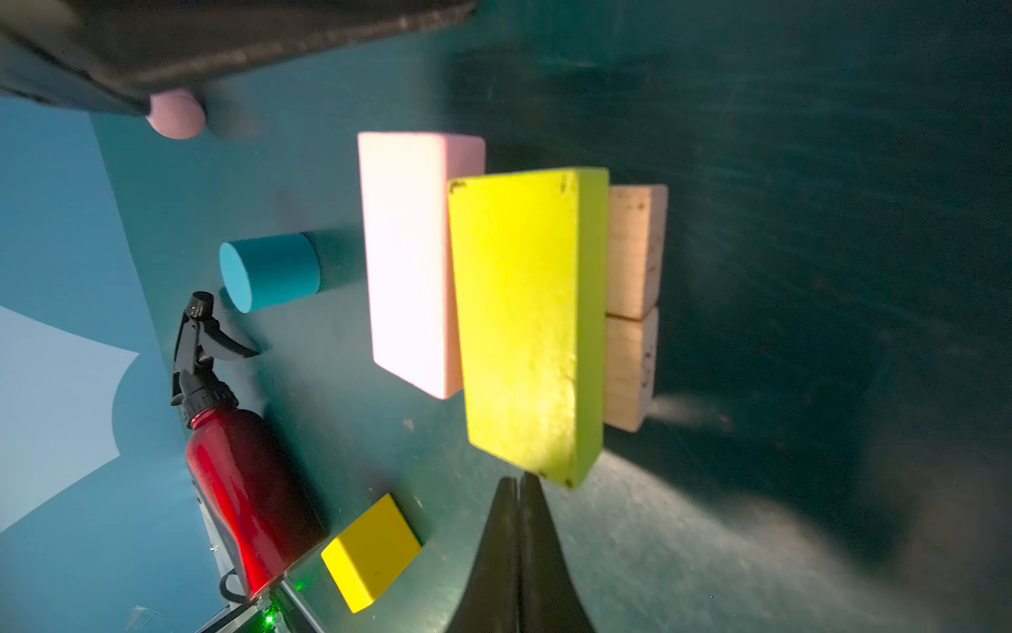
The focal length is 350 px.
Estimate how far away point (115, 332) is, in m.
0.45
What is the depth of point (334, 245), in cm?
15.9
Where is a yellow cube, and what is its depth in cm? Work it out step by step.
Pixel: (374, 550)
Edges: (348, 527), (394, 580)
Size in the image = √((394 − 348)² + (580 − 527)²) = 70 px
Physical size ≈ 3.1 cm
Distance from the camera = focal length × physical size ÷ size in the image = 350 × 3.1 ÷ 70 = 15.5 cm
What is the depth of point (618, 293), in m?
0.07
